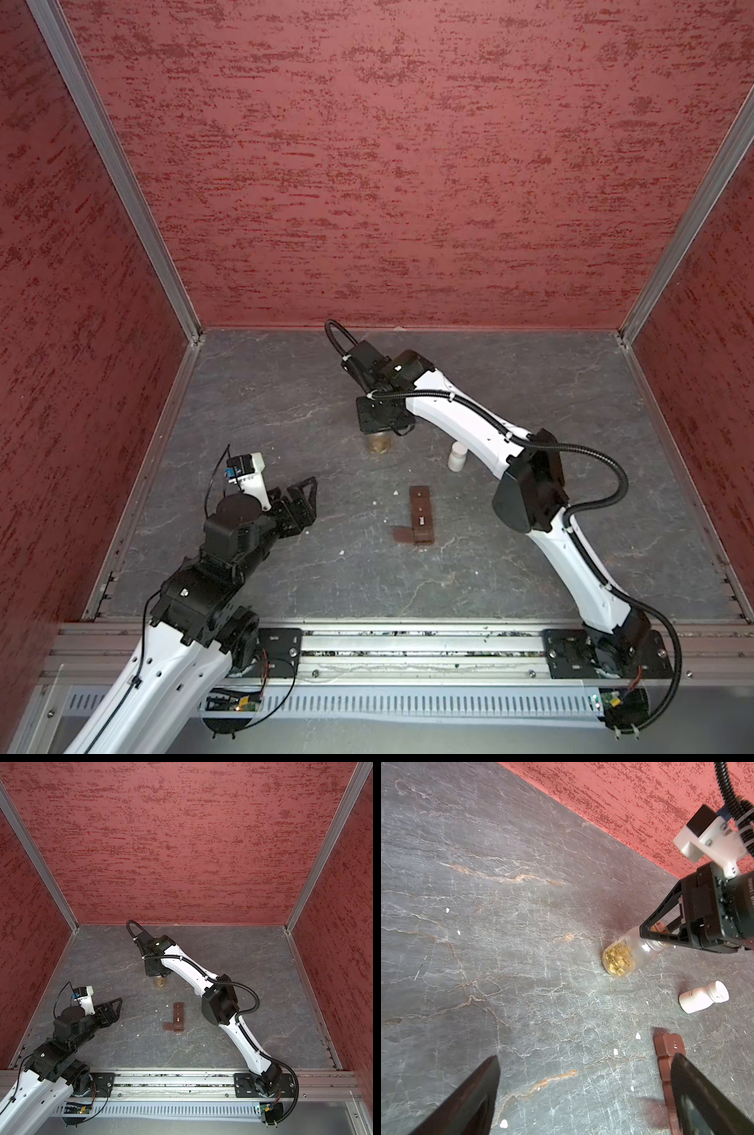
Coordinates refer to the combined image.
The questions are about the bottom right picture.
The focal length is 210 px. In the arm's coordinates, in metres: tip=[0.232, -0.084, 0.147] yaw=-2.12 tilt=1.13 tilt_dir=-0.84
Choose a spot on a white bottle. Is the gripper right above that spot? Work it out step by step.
White bottle: at (702, 999)
Going straight down, the gripper lands at: (504, 1084)
Gap right in the picture ≈ 0.294 m
Gap up in the picture ≈ 0.115 m
Picture right, in the arm's axes = (cos(yaw), sin(yaw)) = (cos(-2.12), sin(-2.12)) = (-0.522, -0.853)
Picture up, in the arm's axes = (-sin(yaw), cos(yaw)) = (0.853, -0.522)
Move = gap right * picture right + gap up * picture up = 0.294 * (-0.522, -0.853) + 0.115 * (0.853, -0.522) = (-0.055, -0.311) m
New position = tip + move = (0.232, -0.084) + (-0.055, -0.311) = (0.177, -0.395) m
Distance to move = sqrt((-0.055)^2 + (-0.311)^2) = 0.316 m
Lined up (within 0.02 m)? 0.316 >= 0.02, so no
